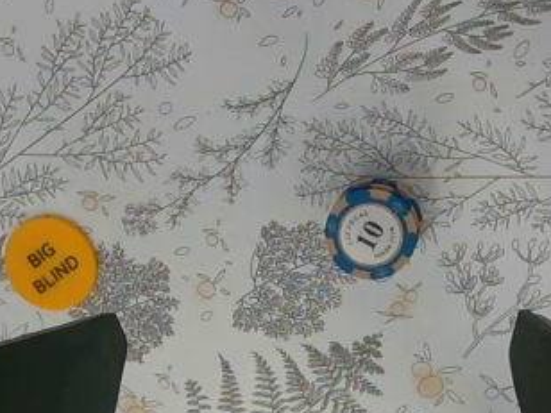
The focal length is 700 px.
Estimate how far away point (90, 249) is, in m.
0.355
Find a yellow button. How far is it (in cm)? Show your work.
Location: (50, 256)
Endpoints: (6, 262), (97, 262)
Apparent size = 97 − 6 = 91 px
Physical size ≈ 4.9 cm
Depth = focal length × physical size ÷ apparent size = 700 × 4.9 ÷ 91 = 37.7 cm
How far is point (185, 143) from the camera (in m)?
0.338
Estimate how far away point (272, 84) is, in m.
0.328
